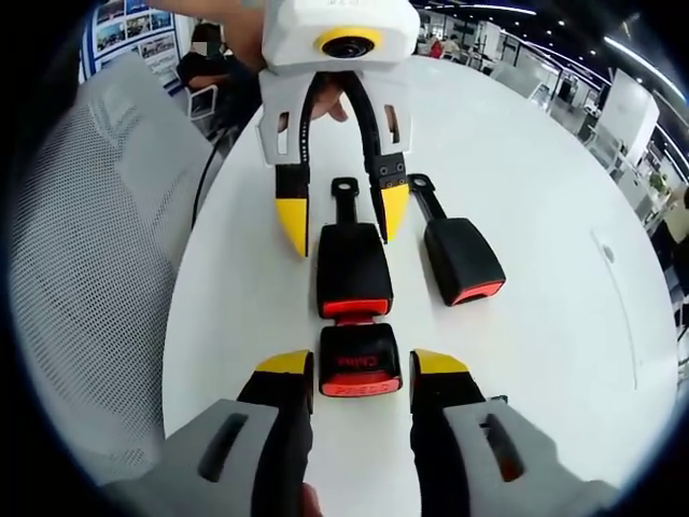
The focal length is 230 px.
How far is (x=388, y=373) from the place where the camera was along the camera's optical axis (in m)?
0.114

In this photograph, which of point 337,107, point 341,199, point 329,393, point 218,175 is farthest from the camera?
point 218,175

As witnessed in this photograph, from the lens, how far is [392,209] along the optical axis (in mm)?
160

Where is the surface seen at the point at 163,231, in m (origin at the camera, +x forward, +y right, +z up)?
(0.192, -0.214, 0.030)

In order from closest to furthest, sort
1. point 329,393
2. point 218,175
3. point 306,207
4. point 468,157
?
point 329,393
point 306,207
point 218,175
point 468,157

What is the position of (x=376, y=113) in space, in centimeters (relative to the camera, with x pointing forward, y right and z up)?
(12.4, 1.6, 9.2)

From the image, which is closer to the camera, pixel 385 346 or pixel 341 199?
pixel 385 346

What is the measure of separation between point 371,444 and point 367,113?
217 millimetres

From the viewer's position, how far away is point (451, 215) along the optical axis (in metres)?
0.223

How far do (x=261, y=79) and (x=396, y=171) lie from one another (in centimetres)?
11.0

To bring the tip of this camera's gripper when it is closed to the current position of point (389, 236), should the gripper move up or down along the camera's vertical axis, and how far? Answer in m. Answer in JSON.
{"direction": "up", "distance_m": 0.078}

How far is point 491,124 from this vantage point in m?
0.397

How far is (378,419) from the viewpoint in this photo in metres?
0.125

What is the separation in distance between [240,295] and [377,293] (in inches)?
4.40

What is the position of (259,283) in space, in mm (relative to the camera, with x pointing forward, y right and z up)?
(177, -76, -21)

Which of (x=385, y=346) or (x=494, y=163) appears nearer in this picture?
(x=385, y=346)

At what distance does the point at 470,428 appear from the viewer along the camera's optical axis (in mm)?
46

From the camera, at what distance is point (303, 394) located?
0.241 feet

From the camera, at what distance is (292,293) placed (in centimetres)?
17.4

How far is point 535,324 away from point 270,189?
31.2 centimetres

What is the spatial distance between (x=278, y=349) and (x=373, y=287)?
0.269ft

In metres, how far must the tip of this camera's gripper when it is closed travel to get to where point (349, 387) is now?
0.018

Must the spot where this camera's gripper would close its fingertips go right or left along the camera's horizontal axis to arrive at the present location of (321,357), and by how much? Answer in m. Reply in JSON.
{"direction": "left", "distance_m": 0.022}

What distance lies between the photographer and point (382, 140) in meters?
0.134

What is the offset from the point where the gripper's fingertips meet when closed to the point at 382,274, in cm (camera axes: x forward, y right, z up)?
(2.7, 1.7, 5.1)
